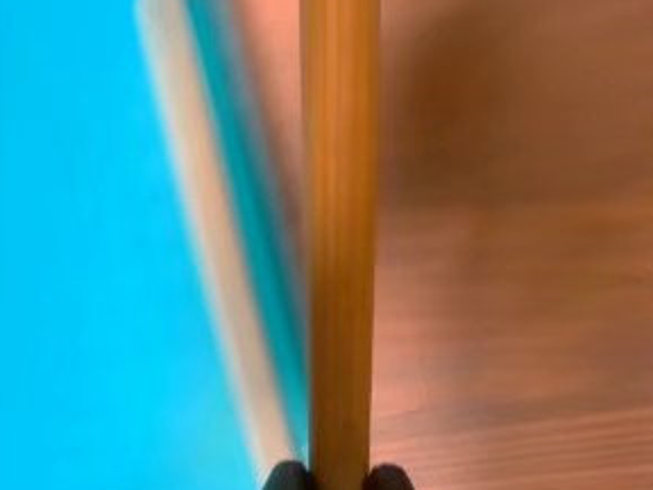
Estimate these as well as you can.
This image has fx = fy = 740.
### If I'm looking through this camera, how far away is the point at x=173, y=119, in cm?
22.8 centimetres.

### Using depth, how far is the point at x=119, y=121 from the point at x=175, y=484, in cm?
13.9 centimetres.

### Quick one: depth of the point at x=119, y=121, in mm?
231 millimetres.

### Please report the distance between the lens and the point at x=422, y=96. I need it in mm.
221 millimetres.

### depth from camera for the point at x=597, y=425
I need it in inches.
10.0 inches.

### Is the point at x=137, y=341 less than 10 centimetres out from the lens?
Nope.

